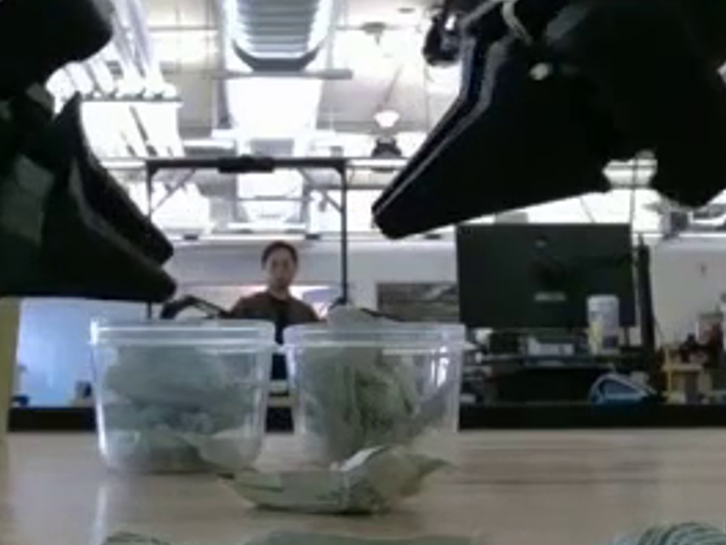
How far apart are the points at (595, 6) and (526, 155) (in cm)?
8.2
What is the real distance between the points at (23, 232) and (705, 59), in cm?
19.2
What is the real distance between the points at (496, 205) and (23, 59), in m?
0.170
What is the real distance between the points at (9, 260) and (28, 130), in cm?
11.4
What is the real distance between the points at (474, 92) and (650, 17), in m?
0.112
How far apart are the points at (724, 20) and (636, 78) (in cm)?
8.4
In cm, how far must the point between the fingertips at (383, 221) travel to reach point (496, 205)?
4.4
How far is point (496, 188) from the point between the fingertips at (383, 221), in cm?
4.6
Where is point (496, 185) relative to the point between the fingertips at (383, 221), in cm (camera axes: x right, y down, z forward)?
3.5, -1.0, -2.8
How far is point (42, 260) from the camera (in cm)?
34.3
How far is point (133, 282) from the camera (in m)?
0.366
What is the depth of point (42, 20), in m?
0.300
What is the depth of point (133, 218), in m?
0.386
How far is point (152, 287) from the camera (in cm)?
37.2
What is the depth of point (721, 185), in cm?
24.0
